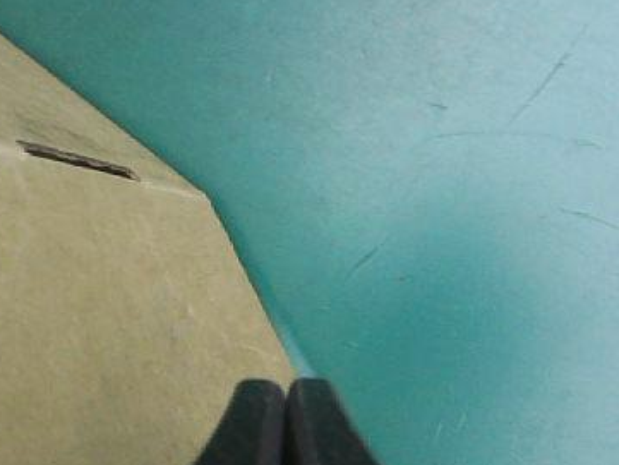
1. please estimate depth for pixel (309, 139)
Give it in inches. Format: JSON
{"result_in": 11.0}
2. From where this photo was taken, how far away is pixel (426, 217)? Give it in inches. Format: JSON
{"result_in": 10.8}
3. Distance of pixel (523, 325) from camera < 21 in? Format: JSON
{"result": true}
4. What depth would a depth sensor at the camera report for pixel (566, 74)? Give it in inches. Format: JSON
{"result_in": 10.5}
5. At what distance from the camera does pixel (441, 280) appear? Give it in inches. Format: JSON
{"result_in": 10.8}
